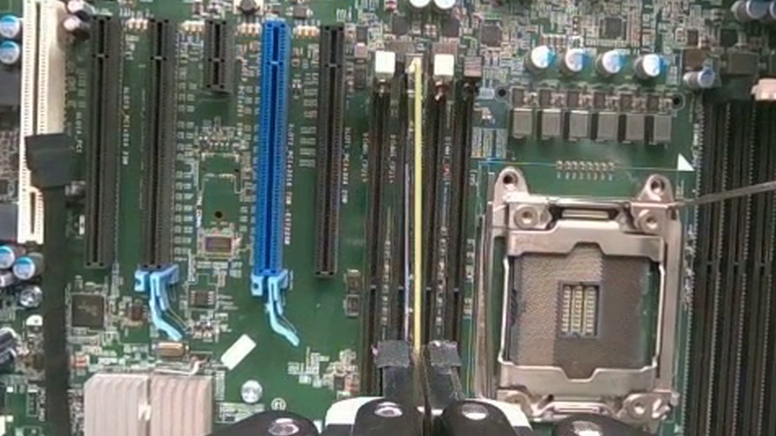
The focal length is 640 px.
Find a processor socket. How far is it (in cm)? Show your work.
Location: (578, 270)
Edge pixels: (476, 293), (678, 302)
Size in the image = sqrt((678 - 476)^2 + (302 - 293)^2) = 202 px
Actual size ≈ 7.7 cm
Depth = focal length * actual size / size in the image = 640 * 7.7 / 202 = 24.4 cm
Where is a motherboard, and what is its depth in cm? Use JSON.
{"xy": [358, 132], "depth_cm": 23.9}
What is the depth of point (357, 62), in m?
0.24
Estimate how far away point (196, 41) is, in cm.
23.6
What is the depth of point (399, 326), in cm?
23.9
